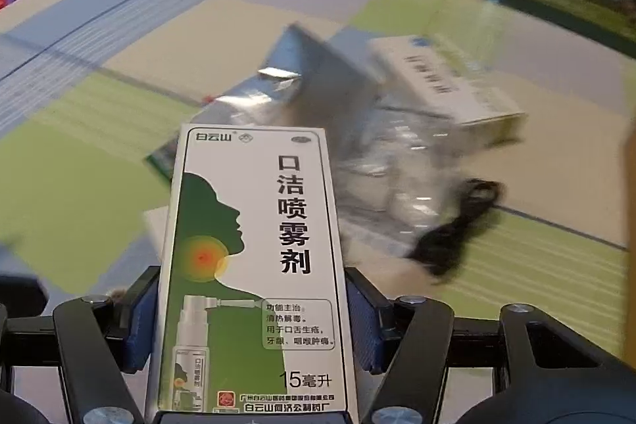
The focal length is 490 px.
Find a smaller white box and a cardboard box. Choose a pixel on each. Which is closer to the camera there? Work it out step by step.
Smaller white box: at (434, 71), depth ≈ 34.6 cm
Cardboard box: at (254, 335), depth ≈ 11.6 cm
Compare the depths: 11.6 < 34.6
Closer to the camera: cardboard box
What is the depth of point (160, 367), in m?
0.109
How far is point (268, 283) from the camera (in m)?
0.127
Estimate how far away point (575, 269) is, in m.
0.237
